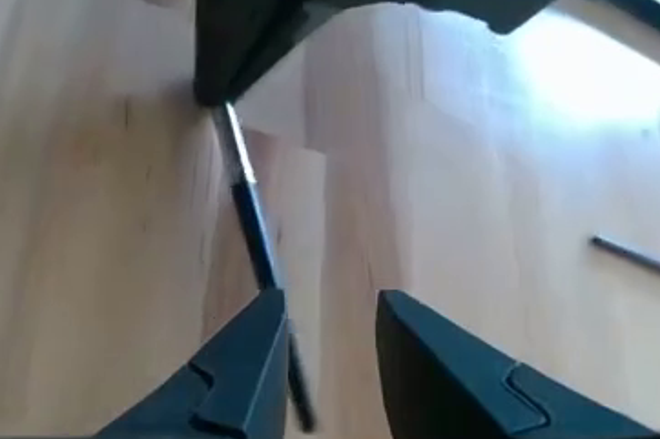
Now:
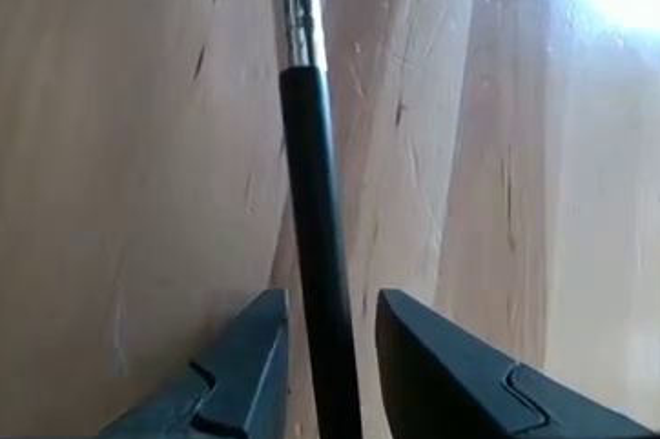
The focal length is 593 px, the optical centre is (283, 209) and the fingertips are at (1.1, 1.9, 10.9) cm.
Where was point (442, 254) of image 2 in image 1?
[322, 323]
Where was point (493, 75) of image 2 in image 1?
[347, 200]
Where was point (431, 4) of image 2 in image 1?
[294, 165]
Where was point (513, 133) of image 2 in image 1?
[369, 234]
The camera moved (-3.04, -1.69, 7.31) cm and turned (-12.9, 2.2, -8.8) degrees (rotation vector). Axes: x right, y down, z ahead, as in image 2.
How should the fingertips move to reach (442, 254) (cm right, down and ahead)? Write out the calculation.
In image 1: (322, 323)
Lens distortion: small
Without the rotation = (322, 323) rotated by (12.9, -2.2, 8.8) degrees = (291, 191)
Parallax in x = 291 − 442 = -151 px
Pixels from centre = 291 − 283 = 8 px
Depth = (focal length × move right − pixels from centre × move ahead) / parallax = (593 × (-3.04) − 8 × 7.31) / (-151) = (-1802.72 − 58.48) / (-151) = -1861.2 / (-151) = 12.3 cm
Right of the camera = (x − centre x) × depth / focal length = (442 − 283) × 12.3 / 593 = 3.3 cm
Down from the camera = (y − centre y) × depth / focal length = (254 − 209) × 12.3 / 593 = 0.9 cm
From the fingertips = (right, down, depth) − fingertips = (3.3, 0.9, 12.3) − (1.1, 1.9, 10.9) = (2.2, -1.0, 1.4) cm
Between the fingers? no
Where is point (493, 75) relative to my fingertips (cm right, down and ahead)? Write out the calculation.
In image 1: (347, 200)
Lens distortion: small
Without the rotation = (347, 200) rotated by (12.9, -2.2, 8.8) degrees = (337, 73)
Parallax in x = 337 − 493 = -156 px
Pixels from centre = 337 − 283 = 54 px
Depth = (focal length × move right − pixels from centre × move ahead) / parallax = (593 × (-3.04) − 54 × 7.31) / (-156) = (-1802.72 − 394.74) / (-156) = -2197.46 / (-156) = 14.1 cm
Right of the camera = (x − centre x) × depth / focal length = (493 − 283) × 14.1 / 593 = 5.0 cm
Down from the camera = (y − centre y) × depth / focal length = (75 − 209) × 14.1 / 593 = -3.2 cm
From the fingertips = (right, down, depth) − fingertips = (5.0, -3.2, 14.1) − (1.1, 1.9, 10.9) = (3.9, -5.1, 3.2) cm
Between the fingers? no
